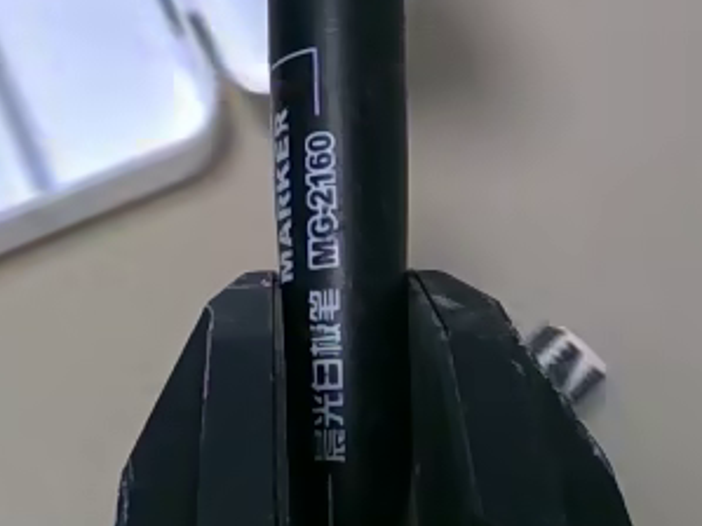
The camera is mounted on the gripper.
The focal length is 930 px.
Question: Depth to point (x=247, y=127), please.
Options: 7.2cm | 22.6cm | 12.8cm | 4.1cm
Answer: 22.6cm

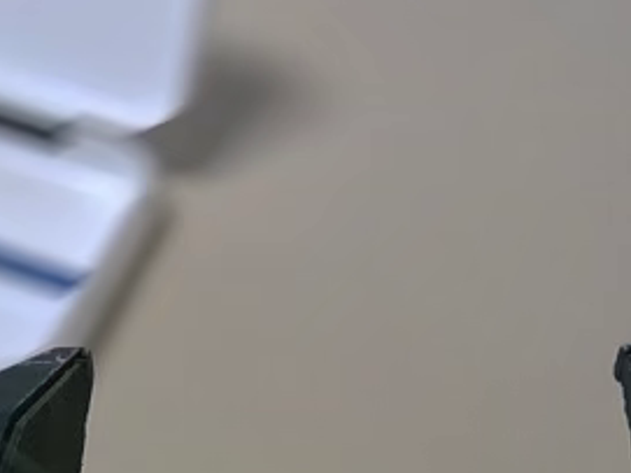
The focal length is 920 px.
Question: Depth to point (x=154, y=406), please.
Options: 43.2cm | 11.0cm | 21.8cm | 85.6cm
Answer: 21.8cm

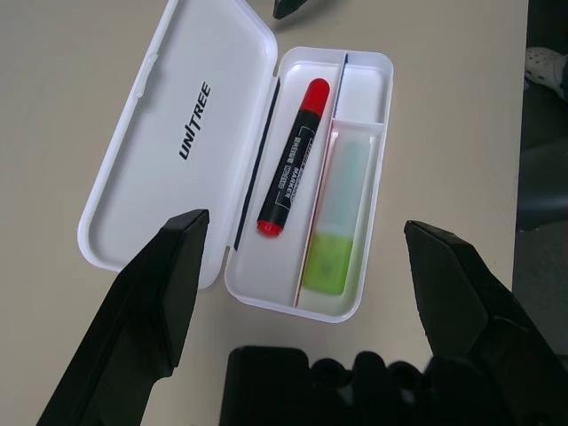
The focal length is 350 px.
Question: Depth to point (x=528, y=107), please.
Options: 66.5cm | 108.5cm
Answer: 108.5cm

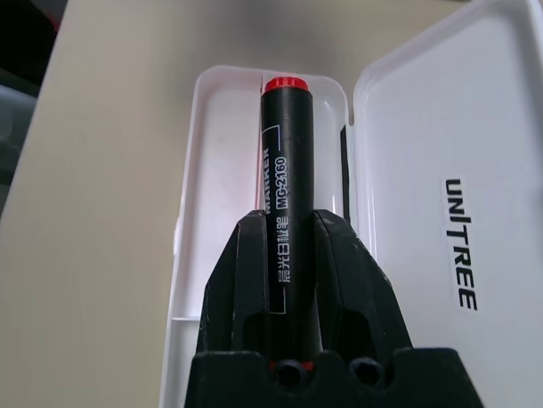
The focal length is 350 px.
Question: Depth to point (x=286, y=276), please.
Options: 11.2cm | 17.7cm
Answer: 11.2cm

